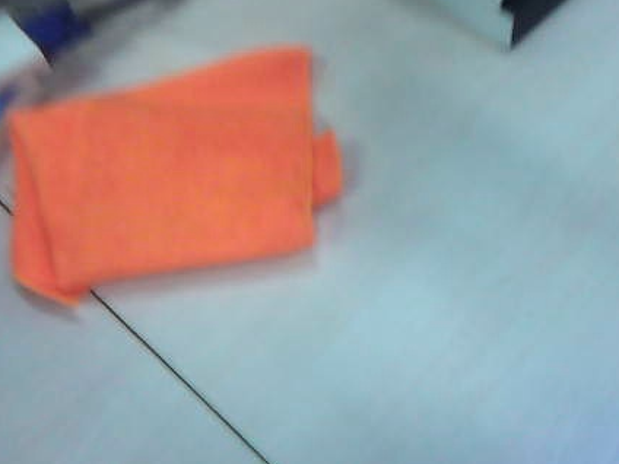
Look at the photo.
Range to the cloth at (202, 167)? Approximately 41.3 cm
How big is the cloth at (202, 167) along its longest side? Approximately 19.6 cm
